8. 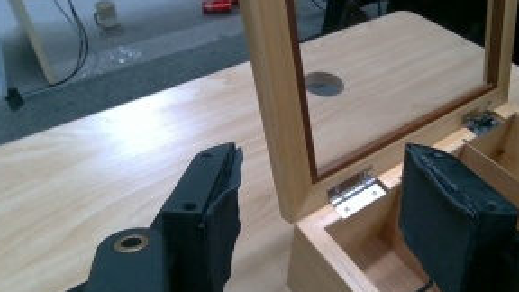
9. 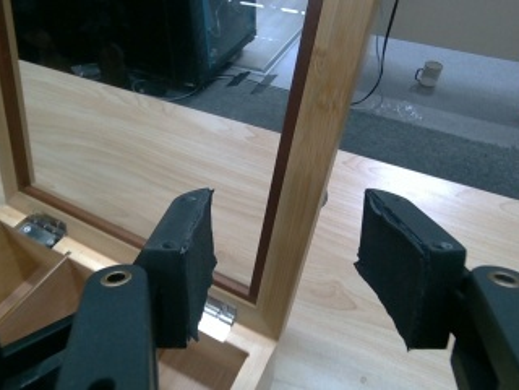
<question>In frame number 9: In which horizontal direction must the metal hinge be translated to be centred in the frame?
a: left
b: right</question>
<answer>b</answer>
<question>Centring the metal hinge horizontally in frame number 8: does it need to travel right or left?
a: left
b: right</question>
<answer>a</answer>
